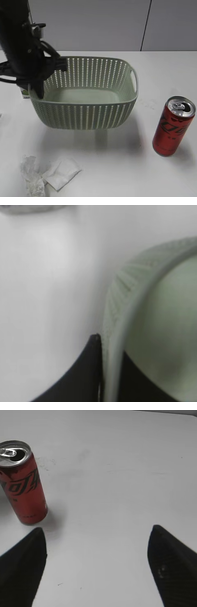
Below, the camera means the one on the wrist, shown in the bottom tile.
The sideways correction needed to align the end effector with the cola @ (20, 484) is 106 mm to the left.
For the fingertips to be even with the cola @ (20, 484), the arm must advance 168 mm.
